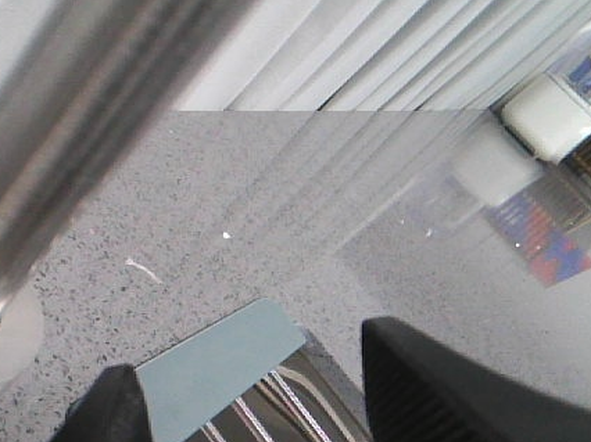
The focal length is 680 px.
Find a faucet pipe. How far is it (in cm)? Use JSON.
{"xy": [57, 143], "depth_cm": 10.8}
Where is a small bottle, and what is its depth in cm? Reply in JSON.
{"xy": [577, 86], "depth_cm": 146.4}
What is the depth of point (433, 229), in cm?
71.1
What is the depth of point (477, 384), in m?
0.09
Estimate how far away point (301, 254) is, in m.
0.48
